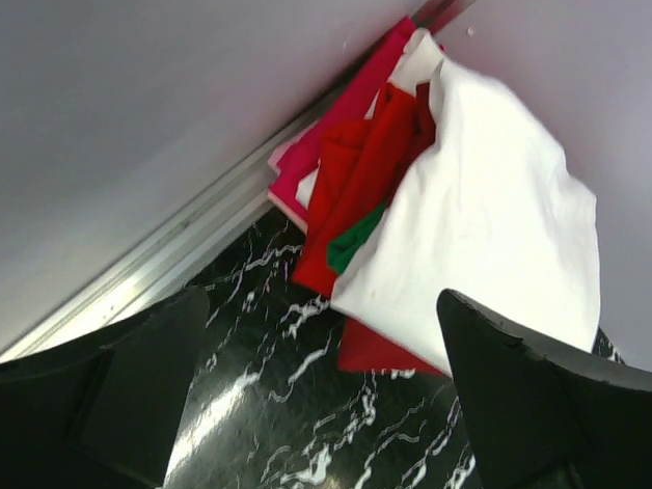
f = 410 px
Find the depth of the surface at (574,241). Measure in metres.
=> 0.354 metres.
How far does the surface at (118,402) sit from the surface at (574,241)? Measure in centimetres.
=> 37.8 centimetres.
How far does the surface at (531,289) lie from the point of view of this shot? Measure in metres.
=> 0.316 metres.
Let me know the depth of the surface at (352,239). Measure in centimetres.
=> 35.7 centimetres.
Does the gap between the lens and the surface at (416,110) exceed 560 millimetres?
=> No.
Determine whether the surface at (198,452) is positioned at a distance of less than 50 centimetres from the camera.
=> Yes.
